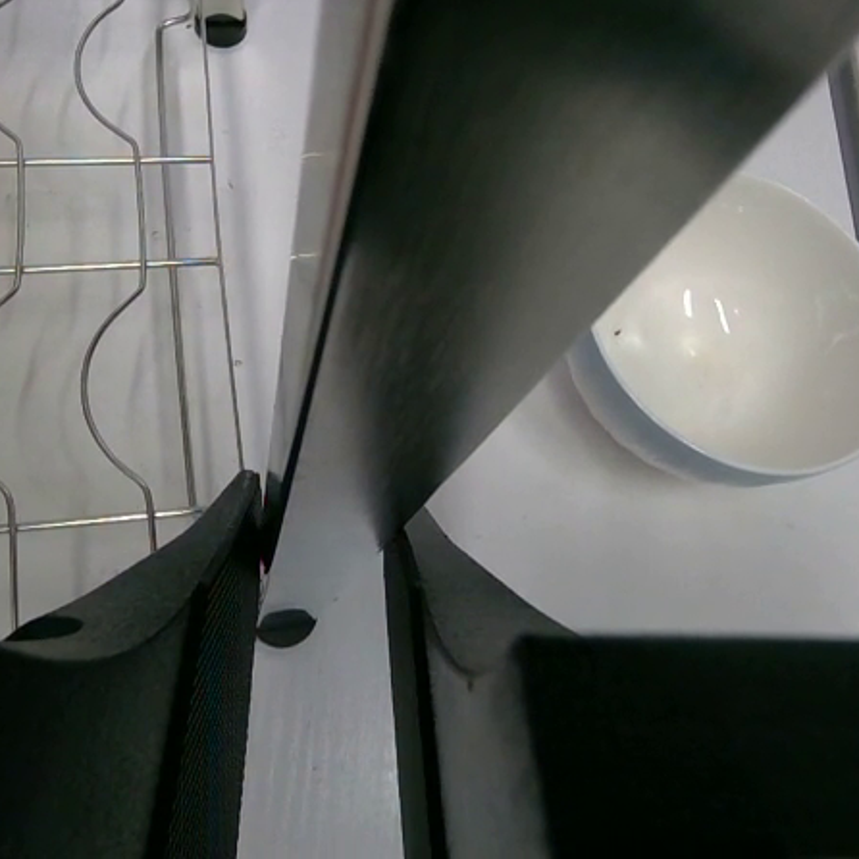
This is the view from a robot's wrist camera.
Would you say the dish rack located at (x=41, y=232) is less than 20 inches from the gripper's fingertips?
=> Yes.
How far from the tips of my gripper is the white bowl located at (x=748, y=366)? A rough figure will do. Reply in plain English.
=> Distance from the fingertips to the white bowl located at (x=748, y=366): 9 inches.
